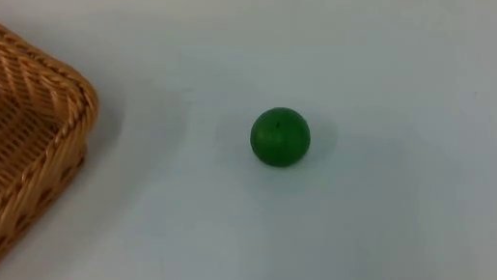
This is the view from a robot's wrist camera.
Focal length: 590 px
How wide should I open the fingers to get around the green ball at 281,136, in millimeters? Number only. 44
